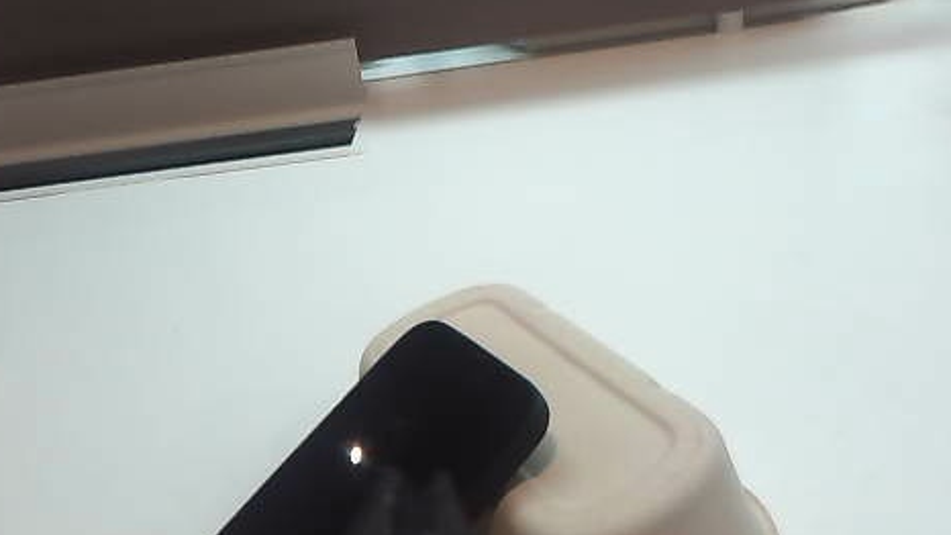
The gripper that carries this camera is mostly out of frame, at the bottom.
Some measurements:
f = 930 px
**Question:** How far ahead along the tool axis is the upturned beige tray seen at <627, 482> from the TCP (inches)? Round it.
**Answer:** ~6in

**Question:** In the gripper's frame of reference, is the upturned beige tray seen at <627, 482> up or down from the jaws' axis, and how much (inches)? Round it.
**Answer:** 7in down

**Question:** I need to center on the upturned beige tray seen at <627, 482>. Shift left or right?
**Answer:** right

